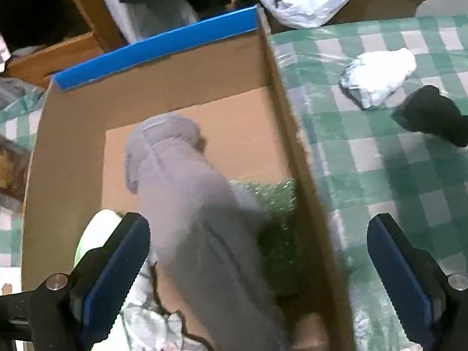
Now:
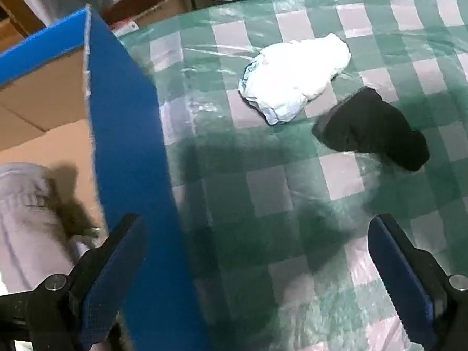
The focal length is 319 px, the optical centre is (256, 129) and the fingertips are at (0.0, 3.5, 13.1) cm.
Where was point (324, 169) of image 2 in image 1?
[402, 142]
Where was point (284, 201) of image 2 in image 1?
[376, 162]
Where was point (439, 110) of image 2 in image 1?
out of view
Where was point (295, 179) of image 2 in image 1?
[383, 147]
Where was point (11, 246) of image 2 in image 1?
[171, 178]
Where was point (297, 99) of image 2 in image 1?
[385, 88]
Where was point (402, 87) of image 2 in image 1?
[451, 90]
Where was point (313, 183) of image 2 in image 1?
[395, 151]
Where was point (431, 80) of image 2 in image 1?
out of view
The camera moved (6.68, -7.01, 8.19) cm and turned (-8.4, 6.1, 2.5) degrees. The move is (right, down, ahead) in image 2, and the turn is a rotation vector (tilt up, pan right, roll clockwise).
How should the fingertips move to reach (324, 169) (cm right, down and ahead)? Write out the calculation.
Same point in image 1: (402, 142)
Lens distortion: noticeable, but triangulation still works here
With the camera's turn undone = (402, 142) rotated by (8.4, -6.1, -2.5) degrees = (363, 90)
Parallax in y = 90 − 169 = -79 px
Pixels from centre = 90 − 129 = -39 px
Depth = (focal length × move down − pixels from centre × move ahead) ÷ parallax = (319 × (-7.01) − (-39) × 8.19) ÷ (-79) = (-2236.19 − (-319.41)) ÷ (-79) = -1916.78 ÷ (-79) = 24.3 cm
Right of the camera = (x − centre x) × depth ÷ focal length = (324 − 256) × 24.3 ÷ 319 = 5.2 cm
Down from the camera = (y − centre y) × depth ÷ focal length = (169 − 129) × 24.3 ÷ 319 = 3.0 cm
From the fingertips = (right, down, depth) − fingertips = (5.2, 3.0, 24.3) − (0.0, 3.5, 13.1) = (5.2, -0.5, 11.2) cm
Between the fingers? no
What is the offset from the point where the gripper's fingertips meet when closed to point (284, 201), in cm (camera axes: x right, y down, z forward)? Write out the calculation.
Same point in image 1: (376, 162)
Lens distortion: small
With the camera's turn undone = (376, 162) rotated by (8.4, -6.1, -2.5) degrees = (338, 110)
Parallax in y = 110 − 201 = -91 px
Pixels from centre = 110 − 129 = -19 px
Depth = (focal length × move down − pixels from centre × move ahead) ÷ parallax = (319 × (-7.01) − (-19) × 8.19) ÷ (-91) = (-2236.19 − (-155.61)) ÷ (-91) = -2080.58 ÷ (-91) = 22.9 cm
Right of the camera = (x − centre x) × depth ÷ focal length = (284 − 256) × 22.9 ÷ 319 = 2.0 cm
Down from the camera = (y − centre y) × depth ÷ focal length = (201 − 129) × 22.9 ÷ 319 = 5.2 cm
From the fingertips = (right, down, depth) − fingertips = (2.0, 5.2, 22.9) − (0.0, 3.5, 13.1) = (2.0, 1.7, 9.8) cm
Between the fingers? no
